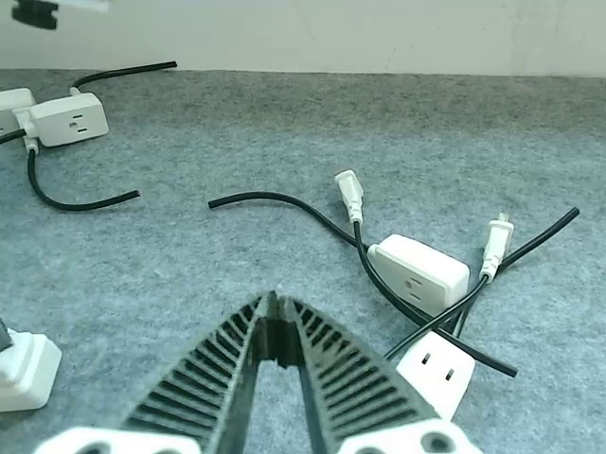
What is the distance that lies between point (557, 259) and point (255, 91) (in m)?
0.282

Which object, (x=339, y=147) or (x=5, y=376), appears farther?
(x=339, y=147)

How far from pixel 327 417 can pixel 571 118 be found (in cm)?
38.4

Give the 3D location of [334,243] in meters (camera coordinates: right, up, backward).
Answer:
(0.012, -0.009, -0.263)

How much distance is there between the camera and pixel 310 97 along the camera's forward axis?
388 millimetres

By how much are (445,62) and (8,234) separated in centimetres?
39.2

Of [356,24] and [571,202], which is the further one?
[356,24]

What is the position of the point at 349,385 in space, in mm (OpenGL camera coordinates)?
(7, -33, -91)

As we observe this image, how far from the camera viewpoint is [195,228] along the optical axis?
0.268 m

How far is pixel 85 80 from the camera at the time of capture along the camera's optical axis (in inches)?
15.75

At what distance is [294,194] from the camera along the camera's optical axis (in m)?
0.295

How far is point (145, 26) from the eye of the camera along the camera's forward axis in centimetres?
40.5

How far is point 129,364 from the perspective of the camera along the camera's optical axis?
0.665 feet

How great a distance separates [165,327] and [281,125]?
19.9cm

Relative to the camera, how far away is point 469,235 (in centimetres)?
27.0

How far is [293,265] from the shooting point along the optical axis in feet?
0.819

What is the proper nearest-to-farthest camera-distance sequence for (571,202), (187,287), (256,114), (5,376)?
(5,376) → (187,287) → (571,202) → (256,114)

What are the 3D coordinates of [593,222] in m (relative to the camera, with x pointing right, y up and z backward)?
(0.183, 0.004, -0.281)

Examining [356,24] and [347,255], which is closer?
[347,255]

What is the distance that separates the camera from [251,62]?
426 millimetres

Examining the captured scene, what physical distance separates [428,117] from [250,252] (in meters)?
0.208

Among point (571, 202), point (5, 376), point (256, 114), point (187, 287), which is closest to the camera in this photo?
point (5, 376)

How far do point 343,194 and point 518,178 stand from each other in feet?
0.440
